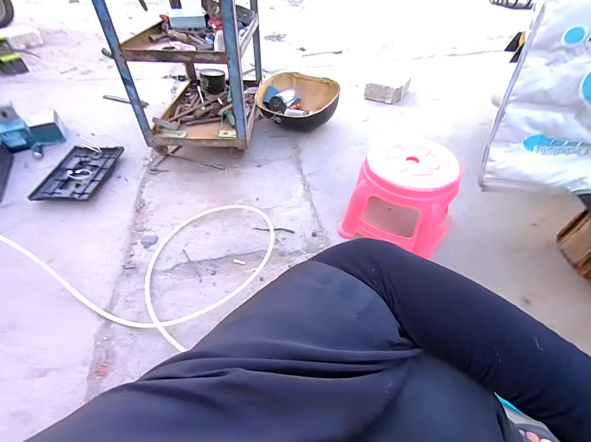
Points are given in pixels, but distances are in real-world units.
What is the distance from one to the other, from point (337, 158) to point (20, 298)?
109.6cm

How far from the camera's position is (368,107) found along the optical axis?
1.448 metres

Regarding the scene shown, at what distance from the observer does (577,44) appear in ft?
1.571

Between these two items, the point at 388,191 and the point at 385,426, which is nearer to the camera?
the point at 385,426

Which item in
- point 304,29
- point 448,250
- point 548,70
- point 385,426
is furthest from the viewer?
point 304,29

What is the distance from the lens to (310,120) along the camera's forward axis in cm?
131.4

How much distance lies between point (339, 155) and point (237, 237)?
559mm

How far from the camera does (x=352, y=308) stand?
196 mm

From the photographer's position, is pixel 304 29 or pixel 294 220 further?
pixel 304 29

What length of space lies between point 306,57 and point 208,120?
3.640 feet

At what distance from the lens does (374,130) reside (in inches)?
51.97

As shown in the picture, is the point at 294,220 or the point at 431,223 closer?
the point at 431,223

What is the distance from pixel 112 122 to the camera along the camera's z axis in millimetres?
1346

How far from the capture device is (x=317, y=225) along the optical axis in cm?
95.1

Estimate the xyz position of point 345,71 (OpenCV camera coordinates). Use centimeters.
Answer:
(30.5, -91.1, 172.4)

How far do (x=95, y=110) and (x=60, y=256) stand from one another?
88.1cm

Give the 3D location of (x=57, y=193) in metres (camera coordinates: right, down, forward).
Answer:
(-0.848, -0.097, 1.010)

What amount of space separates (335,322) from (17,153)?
1.525 m

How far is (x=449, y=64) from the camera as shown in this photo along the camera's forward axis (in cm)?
175.4

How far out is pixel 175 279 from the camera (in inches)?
32.30

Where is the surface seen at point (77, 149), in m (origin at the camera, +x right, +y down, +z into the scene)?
(-0.884, -0.291, 1.148)

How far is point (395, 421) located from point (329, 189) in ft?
3.012

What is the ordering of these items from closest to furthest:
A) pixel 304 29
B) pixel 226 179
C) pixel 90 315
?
pixel 90 315 < pixel 226 179 < pixel 304 29
